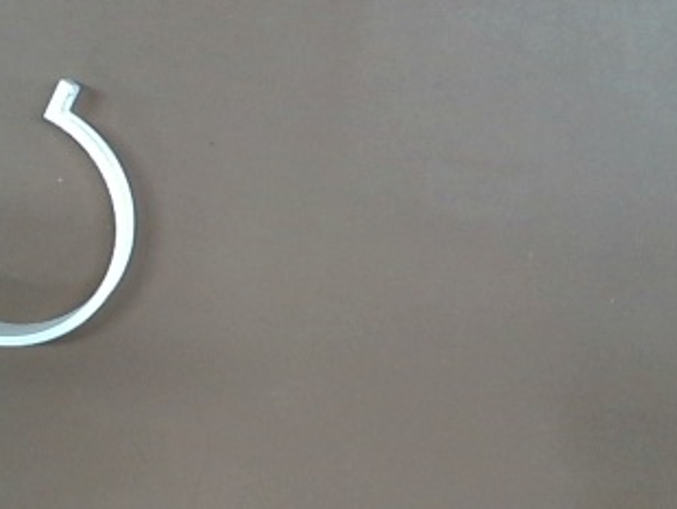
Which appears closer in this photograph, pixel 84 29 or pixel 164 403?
pixel 84 29

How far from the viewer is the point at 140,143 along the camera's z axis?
53.5 cm

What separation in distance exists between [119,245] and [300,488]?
21.1 centimetres

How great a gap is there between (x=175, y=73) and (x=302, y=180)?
0.104 m

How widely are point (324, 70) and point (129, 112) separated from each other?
126mm

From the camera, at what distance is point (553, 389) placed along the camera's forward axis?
23.03 inches

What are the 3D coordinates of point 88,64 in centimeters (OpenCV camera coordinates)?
(-15.7, -11.9, 52.4)

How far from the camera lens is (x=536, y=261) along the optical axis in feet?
1.858

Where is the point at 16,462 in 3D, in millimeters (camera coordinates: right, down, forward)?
(-225, 145, 573)

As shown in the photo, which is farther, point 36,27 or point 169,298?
point 169,298

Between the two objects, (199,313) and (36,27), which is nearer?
(36,27)

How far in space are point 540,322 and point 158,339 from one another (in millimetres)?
256

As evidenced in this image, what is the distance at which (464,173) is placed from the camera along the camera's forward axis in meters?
0.552

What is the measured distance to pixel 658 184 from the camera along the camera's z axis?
0.561 metres

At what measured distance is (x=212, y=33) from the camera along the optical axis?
525mm

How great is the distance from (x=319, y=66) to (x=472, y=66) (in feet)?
0.314

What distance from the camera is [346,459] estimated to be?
58.7cm

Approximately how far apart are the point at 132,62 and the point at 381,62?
15.6 cm

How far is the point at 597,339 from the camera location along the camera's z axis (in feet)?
1.901

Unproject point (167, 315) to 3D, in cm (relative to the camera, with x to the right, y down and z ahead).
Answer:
(-11.5, 4.1, 55.9)

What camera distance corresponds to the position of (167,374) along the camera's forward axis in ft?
1.860
